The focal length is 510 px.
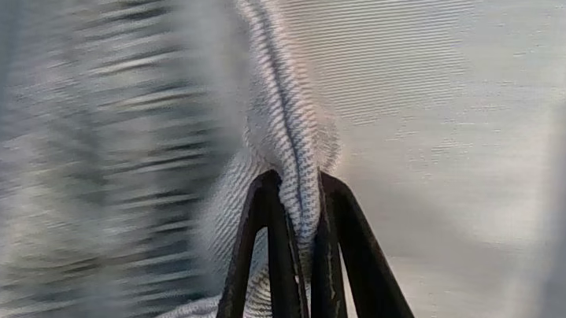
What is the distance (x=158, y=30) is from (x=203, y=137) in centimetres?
4.4

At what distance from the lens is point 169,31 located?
0.194 metres

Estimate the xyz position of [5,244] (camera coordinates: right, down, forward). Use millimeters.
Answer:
(-117, 36, 203)

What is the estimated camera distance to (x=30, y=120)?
0.653 ft

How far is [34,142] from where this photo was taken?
0.200 meters

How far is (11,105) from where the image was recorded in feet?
0.646

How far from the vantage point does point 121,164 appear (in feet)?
0.661

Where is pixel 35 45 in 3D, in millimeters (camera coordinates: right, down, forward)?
(-97, -44, 195)

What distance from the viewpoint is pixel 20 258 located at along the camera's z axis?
20.6 cm

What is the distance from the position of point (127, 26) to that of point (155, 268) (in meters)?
0.097

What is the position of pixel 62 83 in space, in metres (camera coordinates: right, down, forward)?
(-0.087, -0.030, 0.198)

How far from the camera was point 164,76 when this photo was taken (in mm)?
195

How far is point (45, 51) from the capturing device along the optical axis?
196 millimetres

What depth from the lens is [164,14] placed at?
0.194 metres

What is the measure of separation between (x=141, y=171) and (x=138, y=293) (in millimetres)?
52
